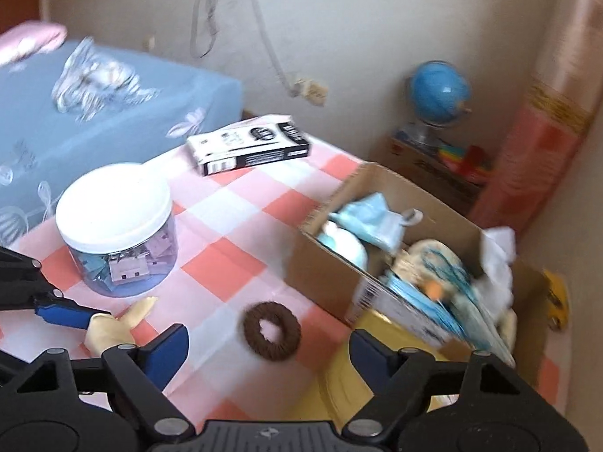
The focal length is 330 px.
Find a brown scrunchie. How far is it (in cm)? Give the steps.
Position in the image: (271, 312)
Endpoints: (244, 331), (300, 331)
Size in the image = 300 - 244 = 56 px
True size ≈ 4.2 cm
Depth = focal length · true size / size in the image = 330 · 4.2 / 56 = 24.8 cm
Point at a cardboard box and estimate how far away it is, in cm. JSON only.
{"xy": [323, 276], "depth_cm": 24.5}
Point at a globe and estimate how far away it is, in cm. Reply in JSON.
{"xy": [438, 91], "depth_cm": 77.4}
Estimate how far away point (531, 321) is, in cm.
23.1
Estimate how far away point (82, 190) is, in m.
0.238
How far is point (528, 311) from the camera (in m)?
0.246
